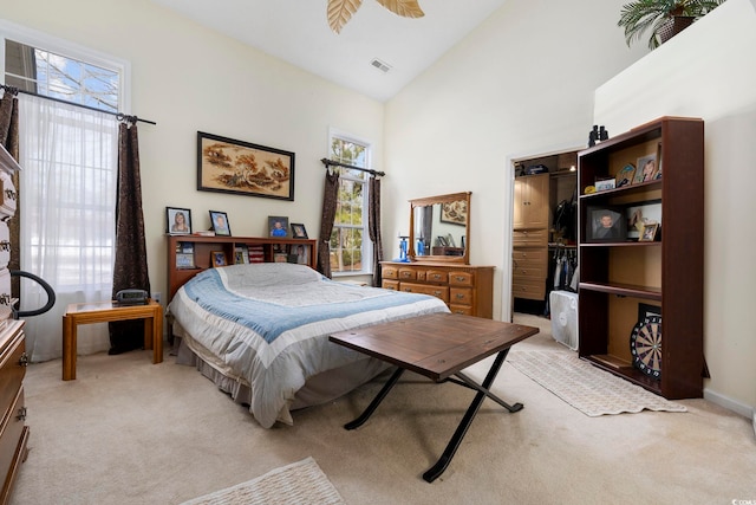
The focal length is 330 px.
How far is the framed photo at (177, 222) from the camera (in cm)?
343.8
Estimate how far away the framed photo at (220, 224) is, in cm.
371.1
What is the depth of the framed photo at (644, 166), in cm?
255.1
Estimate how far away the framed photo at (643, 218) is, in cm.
265.0
